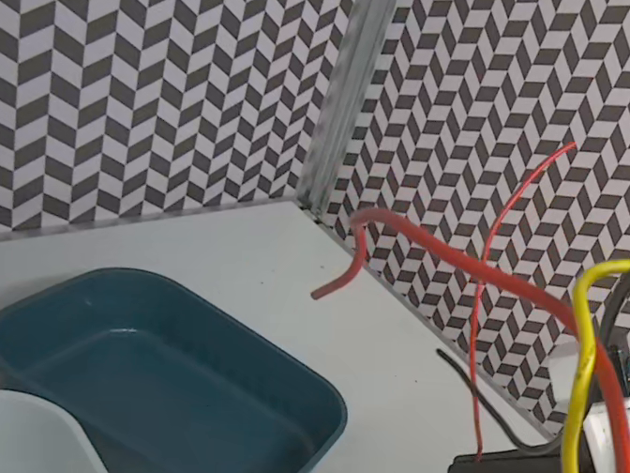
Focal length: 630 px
The point at column 428, row 467 has a depth from the camera of 727 mm.
Of the point at column 587, row 190 and the point at column 277, row 36, the one in front from the camera's view is the point at column 587, row 190.
From the lens, the point at column 562, row 280 is about 795 mm away.
